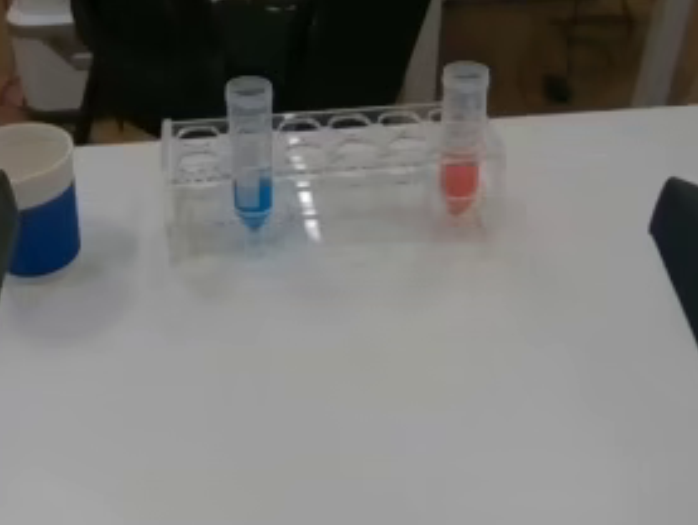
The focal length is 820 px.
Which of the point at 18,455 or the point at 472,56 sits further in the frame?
the point at 472,56

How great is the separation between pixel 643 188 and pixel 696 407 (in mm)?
223

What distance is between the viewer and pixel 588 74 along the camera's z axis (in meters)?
2.440

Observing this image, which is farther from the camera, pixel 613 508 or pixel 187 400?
pixel 187 400

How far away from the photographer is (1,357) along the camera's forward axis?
49.4 cm

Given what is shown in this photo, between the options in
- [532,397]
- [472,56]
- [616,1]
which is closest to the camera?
[532,397]

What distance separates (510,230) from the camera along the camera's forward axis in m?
0.608

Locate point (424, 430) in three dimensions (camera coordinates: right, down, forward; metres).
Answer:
(0.041, 0.093, 0.462)

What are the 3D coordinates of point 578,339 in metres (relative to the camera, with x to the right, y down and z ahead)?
(0.140, 0.047, 0.522)

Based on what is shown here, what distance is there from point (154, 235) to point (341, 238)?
0.452 ft

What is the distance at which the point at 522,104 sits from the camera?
2285 mm

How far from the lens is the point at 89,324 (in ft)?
1.703

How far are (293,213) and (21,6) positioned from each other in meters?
1.793

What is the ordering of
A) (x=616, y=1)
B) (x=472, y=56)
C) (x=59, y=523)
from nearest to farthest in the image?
(x=59, y=523) → (x=472, y=56) → (x=616, y=1)

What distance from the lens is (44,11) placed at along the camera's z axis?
2.061 metres

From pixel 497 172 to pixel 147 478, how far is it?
37.5cm

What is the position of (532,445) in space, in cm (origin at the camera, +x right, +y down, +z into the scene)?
(9.8, 9.9, 45.7)

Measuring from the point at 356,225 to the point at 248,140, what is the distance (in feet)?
0.378

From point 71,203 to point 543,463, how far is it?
0.335 metres

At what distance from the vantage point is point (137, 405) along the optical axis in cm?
46.9

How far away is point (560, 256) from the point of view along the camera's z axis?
1.920 ft

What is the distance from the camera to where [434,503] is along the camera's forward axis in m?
0.425

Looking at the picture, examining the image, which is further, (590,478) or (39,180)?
(39,180)
